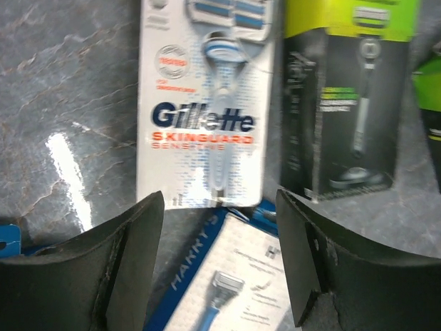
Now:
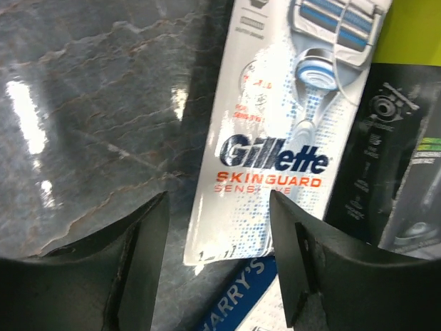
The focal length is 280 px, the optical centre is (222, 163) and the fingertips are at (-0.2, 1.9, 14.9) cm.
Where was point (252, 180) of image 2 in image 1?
[185, 139]
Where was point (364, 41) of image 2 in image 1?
[259, 21]
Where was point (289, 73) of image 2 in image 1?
[198, 52]
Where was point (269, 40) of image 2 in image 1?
[174, 30]
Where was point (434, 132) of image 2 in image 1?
[338, 82]
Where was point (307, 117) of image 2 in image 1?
[223, 85]
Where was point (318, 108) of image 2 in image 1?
[231, 77]
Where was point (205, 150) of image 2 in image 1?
[138, 116]
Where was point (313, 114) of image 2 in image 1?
[228, 82]
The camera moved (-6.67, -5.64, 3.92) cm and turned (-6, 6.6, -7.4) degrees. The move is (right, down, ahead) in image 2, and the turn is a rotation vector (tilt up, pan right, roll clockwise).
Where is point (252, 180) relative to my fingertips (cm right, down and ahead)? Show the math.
In image 1: (185, 139)
Lens distortion: small
With the camera's turn undone = (185, 139) rotated by (6, -6.6, 7.4) degrees = (156, 101)
Disparity in x = 156 - 252 = -96 px
Pixels from centre = 156 - 222 = -66 px
Depth = (focal length · move right - pixels from centre · move ahead) / disparity = (280 · (-6.67) - (-66) · 3.92) / (-96) = (-1867.6 - (-258.72)) / (-96) = -1608.88 / (-96) = 16.8 cm
Right of the camera = (x - centre x) · depth / focal length = (252 - 222) · 16.8 / 280 = 1.8 cm
Down from the camera = (y - centre y) · depth / focal length = (180 - 163) · 16.8 / 280 = 1.0 cm
Offset = (right, down, depth) - fingertips = (1.8, 1.0, 16.8) - (-0.2, 1.9, 14.9) = (2.0, -0.9, 1.9) cm
Would the fingertips close on that exact spot? no
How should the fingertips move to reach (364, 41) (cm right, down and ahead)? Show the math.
In image 1: (259, 21)
Lens distortion: small
With the camera's turn undone = (259, 21) rotated by (6, -6.6, 7.4) degrees = (249, -12)
Disparity in x = 249 - 364 = -115 px
Pixels from centre = 249 - 222 = 27 px
Depth = (focal length · move right - pixels from centre · move ahead) / disparity = (280 · (-6.67) - 27 · 3.92) / (-115) = (-1867.6 - 105.84) / (-115) = -1973.44 / (-115) = 17.2 cm
Right of the camera ≈ 8.9 cm
Down from the camera ≈ -7.6 cm
Offset = (right, down, depth) - fingertips = (8.9, -7.6, 17.2) - (-0.2, 1.9, 14.9) = (9.1, -9.5, 2.3) cm
Would the fingertips close on that exact spot? no
